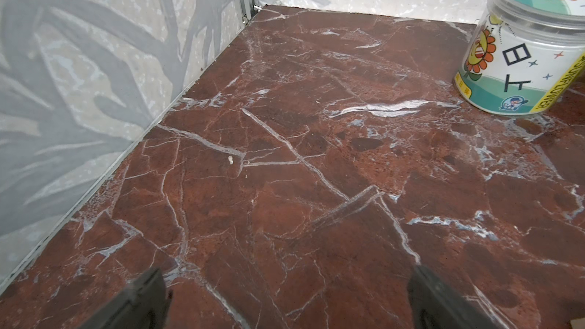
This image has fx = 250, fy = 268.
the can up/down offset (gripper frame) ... 8 centimetres up
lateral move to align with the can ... 18 centimetres right
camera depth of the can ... 17 centimetres
